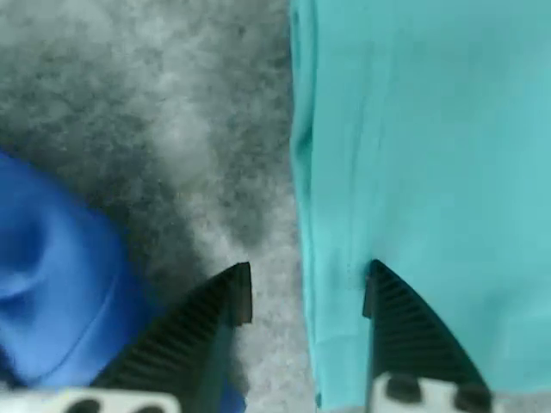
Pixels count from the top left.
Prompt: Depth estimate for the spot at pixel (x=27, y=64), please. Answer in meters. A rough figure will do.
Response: 0.10

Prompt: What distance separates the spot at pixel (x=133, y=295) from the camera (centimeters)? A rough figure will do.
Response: 10

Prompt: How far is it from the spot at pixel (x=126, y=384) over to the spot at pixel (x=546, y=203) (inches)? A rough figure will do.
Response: 5

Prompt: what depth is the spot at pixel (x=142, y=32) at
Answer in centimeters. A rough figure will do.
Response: 10

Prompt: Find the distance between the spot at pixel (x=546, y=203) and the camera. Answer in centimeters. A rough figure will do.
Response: 13

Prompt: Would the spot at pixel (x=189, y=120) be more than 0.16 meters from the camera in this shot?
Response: no

